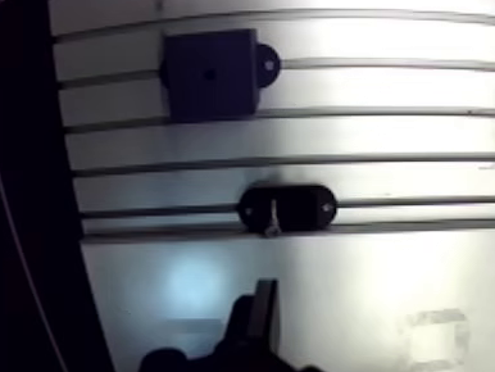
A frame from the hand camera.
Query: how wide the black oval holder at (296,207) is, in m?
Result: 0.051
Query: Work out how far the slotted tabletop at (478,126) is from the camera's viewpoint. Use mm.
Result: 496
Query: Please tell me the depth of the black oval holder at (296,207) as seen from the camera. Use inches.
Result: 20.2
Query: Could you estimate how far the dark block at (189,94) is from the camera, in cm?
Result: 40.2
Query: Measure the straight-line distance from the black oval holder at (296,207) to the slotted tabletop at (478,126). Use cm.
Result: 21.3
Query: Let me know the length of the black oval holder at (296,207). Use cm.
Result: 10.6
